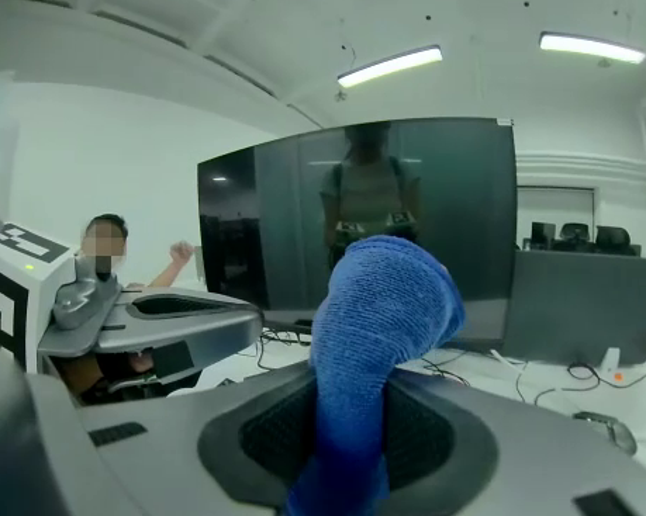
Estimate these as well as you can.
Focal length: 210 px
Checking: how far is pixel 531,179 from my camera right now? I'd estimate 2028mm.
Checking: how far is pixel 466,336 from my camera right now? I'd estimate 282mm.
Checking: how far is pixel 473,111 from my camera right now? I'd estimate 2219mm.
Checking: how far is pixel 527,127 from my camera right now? I'd estimate 1797mm.
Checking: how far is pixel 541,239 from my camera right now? I'd estimate 2131mm.
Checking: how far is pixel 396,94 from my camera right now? I'd estimate 2808mm.
